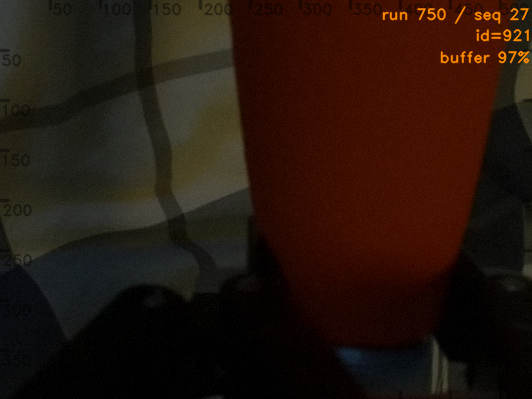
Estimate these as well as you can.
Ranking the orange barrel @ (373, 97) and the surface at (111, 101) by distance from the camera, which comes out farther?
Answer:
The surface at (111, 101).
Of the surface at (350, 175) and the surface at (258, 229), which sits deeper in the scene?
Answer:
The surface at (258, 229).
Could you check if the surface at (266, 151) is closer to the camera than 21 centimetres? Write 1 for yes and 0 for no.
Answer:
1
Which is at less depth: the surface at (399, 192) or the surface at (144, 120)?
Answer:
The surface at (399, 192).
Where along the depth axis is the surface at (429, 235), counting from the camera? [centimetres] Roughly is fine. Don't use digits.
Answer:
Thirteen centimetres.
